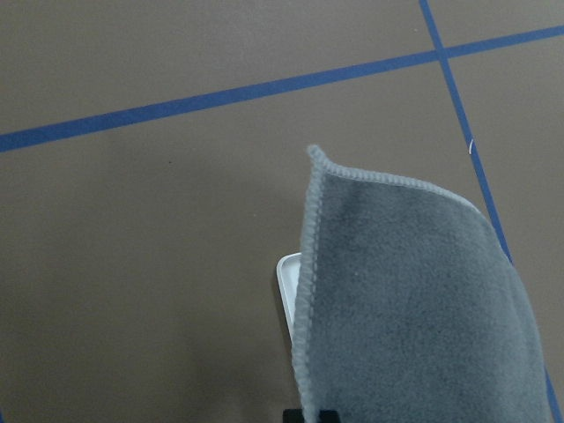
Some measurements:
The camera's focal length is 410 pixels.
The estimated depth of the spot at pixel (302, 102) from the camera is 318 millimetres.
The estimated depth of the spot at pixel (366, 94) from the camera is 340 millimetres.
The estimated depth of the spot at pixel (191, 241) from the camera is 277 millimetres.
The estimated depth of the spot at pixel (316, 318) from the camera is 197 millimetres.
The estimated depth of the spot at pixel (189, 406) from the camera is 265 millimetres.
The estimated depth of the spot at pixel (505, 188) from the camera is 387 millimetres.
The segment joining the spot at pixel (270, 129) and the spot at pixel (505, 188) has a length of 237 millimetres.
The camera depth at the spot at pixel (270, 129) is 306 millimetres.
